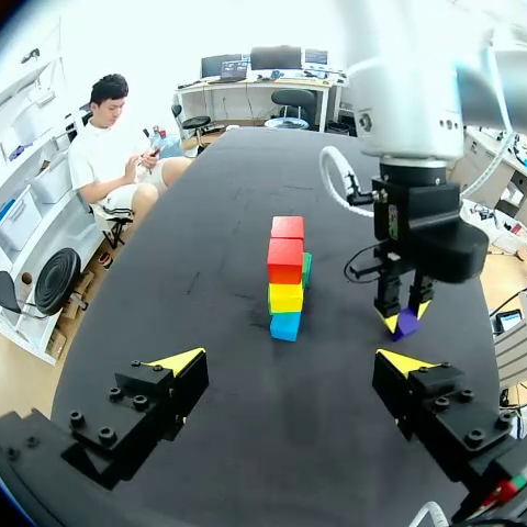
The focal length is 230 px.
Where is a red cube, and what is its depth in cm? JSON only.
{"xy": [284, 258], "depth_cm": 20.2}
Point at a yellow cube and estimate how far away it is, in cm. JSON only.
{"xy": [284, 295], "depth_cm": 21.4}
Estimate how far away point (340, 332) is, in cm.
28.3
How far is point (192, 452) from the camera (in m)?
0.182
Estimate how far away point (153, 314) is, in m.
0.285
